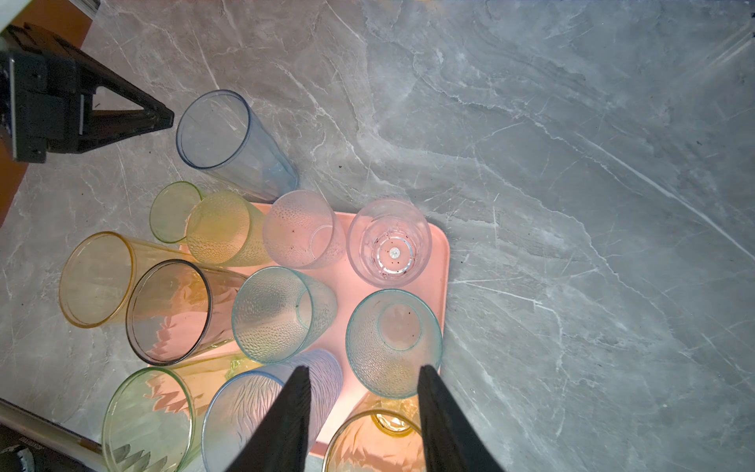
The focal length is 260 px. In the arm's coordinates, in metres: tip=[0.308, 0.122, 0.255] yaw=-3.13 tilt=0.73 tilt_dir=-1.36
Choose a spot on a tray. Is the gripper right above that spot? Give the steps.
Tray: at (339, 276)
Where the gripper would land: (397, 337)
Offset right in the image ≈ -0.084 m
Offset up in the image ≈ 0.057 m
Image right, in the arm's axes = (cos(yaw), sin(yaw)) = (cos(-3.13), sin(-3.13)) = (-1.000, -0.012)
Image up, in the arm's axes = (-sin(yaw), cos(yaw)) = (0.012, -1.000)
Move = offset right · image right + offset up · image up = -0.084 · (-1.000, -0.012) + 0.057 · (0.012, -1.000) = (0.085, -0.056) m
Goal = tip + move = (0.308, 0.122) + (0.085, -0.056) = (0.393, 0.066) m
Distance to move = √(0.085² + (-0.056)²) = 0.102 m
Lined up (within 0.02 m)? 0.102 ≥ 0.02, so no
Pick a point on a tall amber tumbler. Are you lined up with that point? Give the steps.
Tall amber tumbler: at (106, 266)
Where the gripper would land: (397, 337)
Offset right in the image ≈ -0.282 m
Offset up in the image ≈ 0.055 m
Image right, in the arm's axes = (cos(yaw), sin(yaw)) = (cos(-3.13), sin(-3.13)) = (-1.000, -0.012)
Image up, in the arm's axes = (-sin(yaw), cos(yaw)) = (0.012, -1.000)
Move = offset right · image right + offset up · image up = -0.282 · (-1.000, -0.012) + 0.055 · (0.012, -1.000) = (0.283, -0.052) m
Goal = tip + move = (0.308, 0.122) + (0.283, -0.052) = (0.591, 0.070) m
Distance to move = √(0.283² + (-0.052)²) = 0.288 m
Lined up (within 0.02 m)? 0.288 ≥ 0.02, so no
